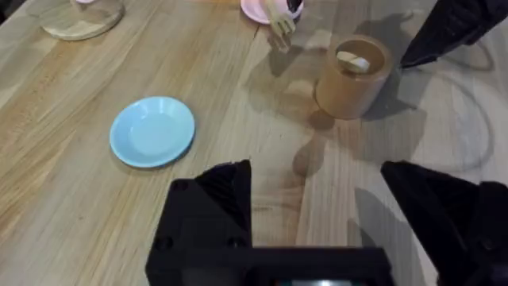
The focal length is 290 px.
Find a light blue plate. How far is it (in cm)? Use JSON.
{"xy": [152, 130], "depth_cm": 28.3}
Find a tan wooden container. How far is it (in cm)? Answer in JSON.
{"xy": [346, 90], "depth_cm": 26.0}
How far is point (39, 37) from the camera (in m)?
0.35
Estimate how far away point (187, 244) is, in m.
0.11
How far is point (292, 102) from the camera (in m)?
0.30
